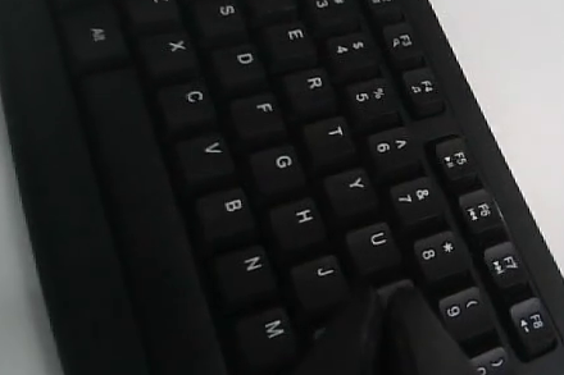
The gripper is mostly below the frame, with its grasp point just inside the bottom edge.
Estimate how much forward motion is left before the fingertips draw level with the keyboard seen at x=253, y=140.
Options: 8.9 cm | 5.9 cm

8.9 cm

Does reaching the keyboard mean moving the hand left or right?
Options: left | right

left

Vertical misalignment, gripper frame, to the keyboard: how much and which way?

2.0 cm up

